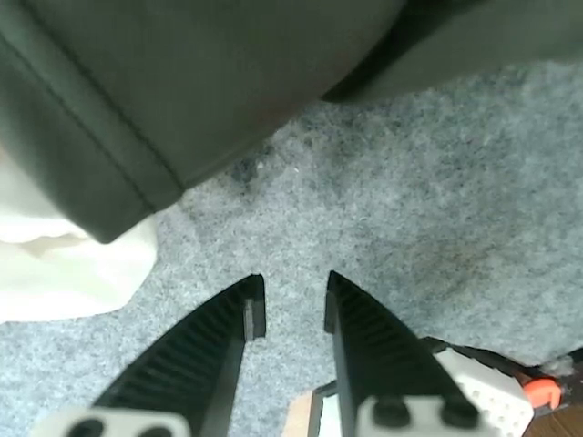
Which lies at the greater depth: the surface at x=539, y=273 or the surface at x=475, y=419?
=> My answer is the surface at x=539, y=273.
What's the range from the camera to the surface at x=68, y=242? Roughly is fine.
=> Maybe 10 cm.
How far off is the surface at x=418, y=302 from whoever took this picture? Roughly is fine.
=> Its depth is about 18 cm.
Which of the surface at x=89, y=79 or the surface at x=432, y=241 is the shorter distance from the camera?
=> The surface at x=89, y=79 is the nearer one.
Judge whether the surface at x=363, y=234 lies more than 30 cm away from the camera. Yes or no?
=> no
